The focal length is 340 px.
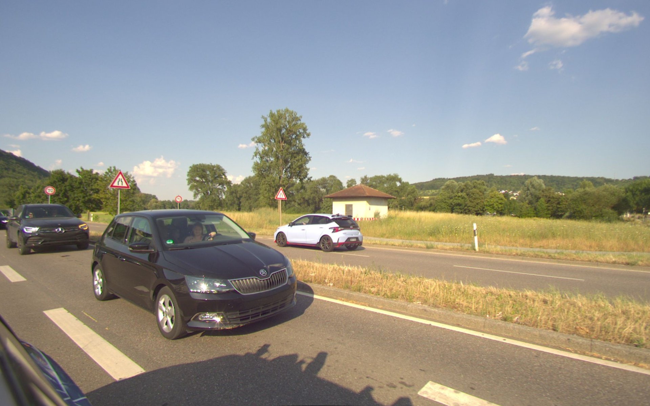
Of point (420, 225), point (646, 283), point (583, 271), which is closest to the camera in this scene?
point (646, 283)

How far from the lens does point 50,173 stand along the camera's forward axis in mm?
76636

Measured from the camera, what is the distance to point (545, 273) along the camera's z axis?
8.52 m

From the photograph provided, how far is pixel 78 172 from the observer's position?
6853 cm

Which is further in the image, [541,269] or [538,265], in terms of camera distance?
[538,265]

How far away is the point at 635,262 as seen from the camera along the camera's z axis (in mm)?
9655

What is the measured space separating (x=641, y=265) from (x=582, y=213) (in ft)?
245

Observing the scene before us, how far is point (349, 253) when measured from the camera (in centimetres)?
1201

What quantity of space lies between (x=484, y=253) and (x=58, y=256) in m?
14.5

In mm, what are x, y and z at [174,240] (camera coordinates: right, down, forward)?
(-2411, 617, 5593)

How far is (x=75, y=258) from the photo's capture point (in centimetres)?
1011

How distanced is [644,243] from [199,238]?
69.1ft

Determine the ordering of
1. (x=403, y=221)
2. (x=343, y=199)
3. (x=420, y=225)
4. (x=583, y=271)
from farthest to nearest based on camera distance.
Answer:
(x=343, y=199) → (x=403, y=221) → (x=420, y=225) → (x=583, y=271)

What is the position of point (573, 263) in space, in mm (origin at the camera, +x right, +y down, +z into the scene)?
(7978, 1887, 10621)

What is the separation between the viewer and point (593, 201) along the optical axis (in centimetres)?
6927

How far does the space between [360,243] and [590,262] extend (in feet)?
23.2

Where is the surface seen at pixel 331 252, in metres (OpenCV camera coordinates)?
(0.47, 1.92, 13.11)

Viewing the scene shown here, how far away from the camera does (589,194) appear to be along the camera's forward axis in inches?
2730

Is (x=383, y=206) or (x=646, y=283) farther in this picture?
(x=383, y=206)

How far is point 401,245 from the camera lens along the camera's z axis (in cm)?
1501

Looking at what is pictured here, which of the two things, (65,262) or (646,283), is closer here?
(646,283)

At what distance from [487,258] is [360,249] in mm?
4541

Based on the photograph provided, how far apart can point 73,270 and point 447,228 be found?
67.7 feet
